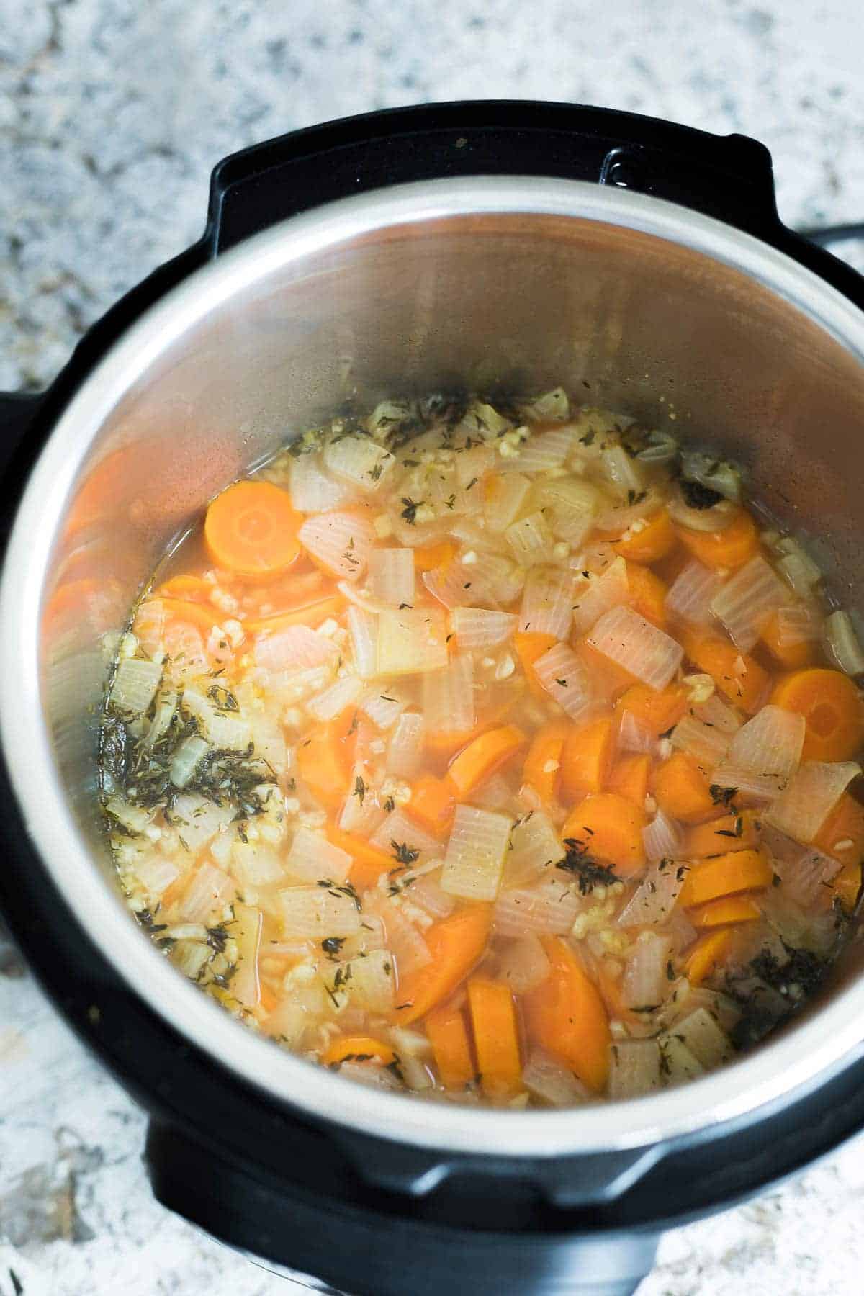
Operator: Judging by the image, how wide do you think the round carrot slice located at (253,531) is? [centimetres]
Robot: 2.8cm.
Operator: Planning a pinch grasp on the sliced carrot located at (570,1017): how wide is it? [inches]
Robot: 0.8in.
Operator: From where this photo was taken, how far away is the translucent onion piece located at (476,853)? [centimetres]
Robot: 46.0cm.
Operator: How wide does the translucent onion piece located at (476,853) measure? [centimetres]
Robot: 1.5cm.
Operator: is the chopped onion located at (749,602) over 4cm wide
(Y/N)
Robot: N.
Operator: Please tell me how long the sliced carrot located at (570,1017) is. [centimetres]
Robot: 4.2cm.
